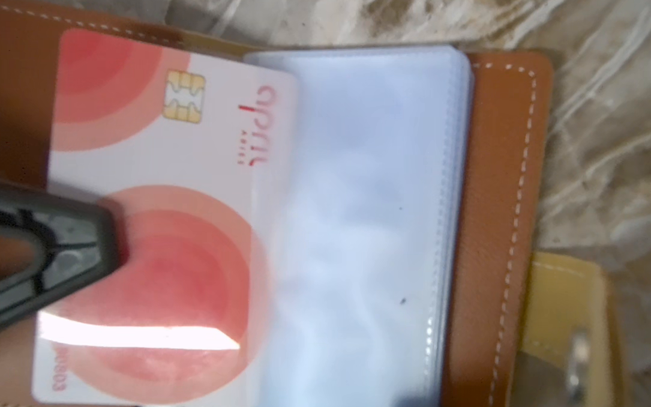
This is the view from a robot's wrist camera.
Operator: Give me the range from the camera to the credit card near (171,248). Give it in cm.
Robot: 11.1 cm
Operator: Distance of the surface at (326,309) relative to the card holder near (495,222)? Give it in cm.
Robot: 4.5 cm
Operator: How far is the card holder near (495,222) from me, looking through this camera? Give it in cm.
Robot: 8.4 cm
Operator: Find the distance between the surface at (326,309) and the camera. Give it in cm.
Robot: 10.0 cm
